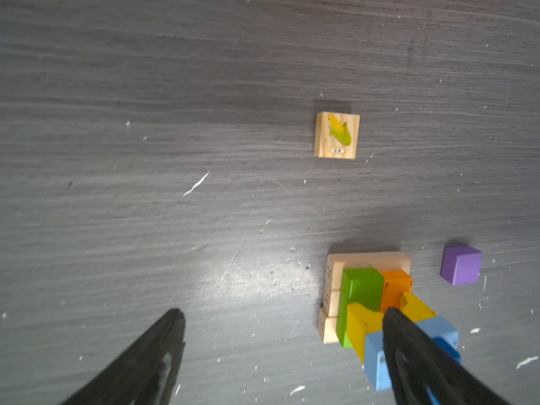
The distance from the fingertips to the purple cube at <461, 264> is 21.3 cm.
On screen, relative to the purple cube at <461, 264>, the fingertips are lower.
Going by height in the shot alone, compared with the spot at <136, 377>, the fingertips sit higher.
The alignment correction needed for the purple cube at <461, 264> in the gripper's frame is 17.5 cm right and 6.6 cm down.
